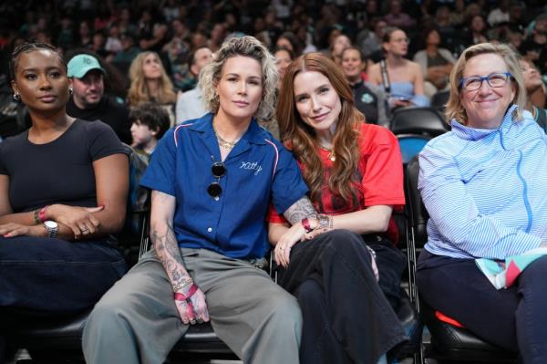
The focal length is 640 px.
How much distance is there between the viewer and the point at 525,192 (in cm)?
257

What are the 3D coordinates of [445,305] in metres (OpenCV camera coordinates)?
(0.65, 0.46, 2.40)

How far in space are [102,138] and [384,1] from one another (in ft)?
28.9

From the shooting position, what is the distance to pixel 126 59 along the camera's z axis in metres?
9.26

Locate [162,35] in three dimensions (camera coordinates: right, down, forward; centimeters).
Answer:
(-180, -238, 1032)

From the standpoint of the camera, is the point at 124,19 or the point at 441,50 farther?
the point at 124,19

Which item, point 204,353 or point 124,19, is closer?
point 204,353

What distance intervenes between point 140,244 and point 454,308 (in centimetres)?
139

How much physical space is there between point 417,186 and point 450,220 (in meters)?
0.30

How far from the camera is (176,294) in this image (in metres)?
2.40

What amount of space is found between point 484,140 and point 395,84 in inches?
142

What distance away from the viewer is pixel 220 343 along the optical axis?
229cm

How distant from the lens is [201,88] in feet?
9.64

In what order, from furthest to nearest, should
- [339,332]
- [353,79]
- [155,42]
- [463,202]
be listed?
[155,42]
[353,79]
[463,202]
[339,332]

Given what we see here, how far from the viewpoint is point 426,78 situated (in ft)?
23.7

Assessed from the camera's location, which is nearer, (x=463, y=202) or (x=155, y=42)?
(x=463, y=202)

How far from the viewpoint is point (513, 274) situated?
7.47ft

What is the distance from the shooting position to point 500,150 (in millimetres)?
2684

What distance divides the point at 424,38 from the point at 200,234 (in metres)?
6.31

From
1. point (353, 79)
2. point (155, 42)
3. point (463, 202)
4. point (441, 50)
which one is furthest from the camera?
point (155, 42)

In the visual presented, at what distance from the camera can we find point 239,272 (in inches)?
98.3

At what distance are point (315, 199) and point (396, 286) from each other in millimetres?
534

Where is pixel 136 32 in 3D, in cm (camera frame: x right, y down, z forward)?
(-237, -258, 1098)
